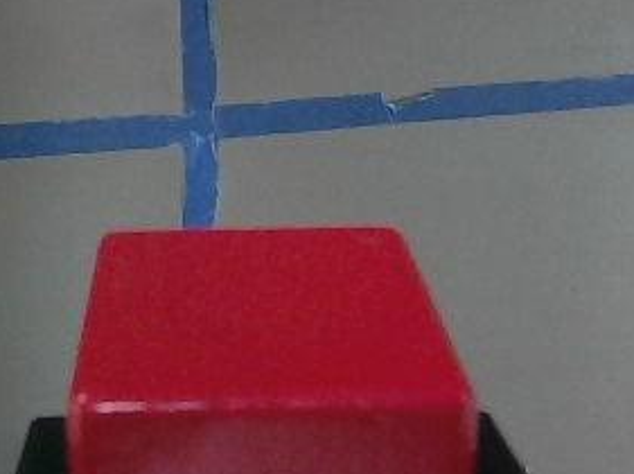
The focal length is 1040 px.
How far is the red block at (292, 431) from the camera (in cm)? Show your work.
Actual span ≈ 5.2 cm
Edges: (68, 431), (474, 431)
Span in the image = 474 - 68 = 406 px
Distance = focal length · actual span / span in the image = 1040 · 5.2 / 406 = 13.3 cm
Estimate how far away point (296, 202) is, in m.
0.307
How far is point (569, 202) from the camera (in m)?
0.325
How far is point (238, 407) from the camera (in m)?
0.134
